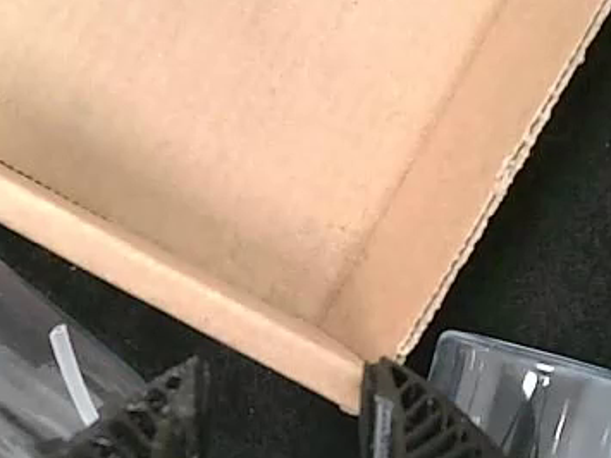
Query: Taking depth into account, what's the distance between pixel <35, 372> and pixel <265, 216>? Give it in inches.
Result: Somewhere around 2.3 in.
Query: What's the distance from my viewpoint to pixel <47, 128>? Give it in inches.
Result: Somewhere near 6.5 in.
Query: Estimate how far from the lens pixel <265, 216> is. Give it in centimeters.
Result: Pixel <265, 216> sits about 16.9 cm away.
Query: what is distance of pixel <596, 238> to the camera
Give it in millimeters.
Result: It's 179 mm away.
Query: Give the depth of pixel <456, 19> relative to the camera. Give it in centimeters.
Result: It's 17.4 cm away.
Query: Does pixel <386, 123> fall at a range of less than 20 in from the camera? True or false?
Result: true
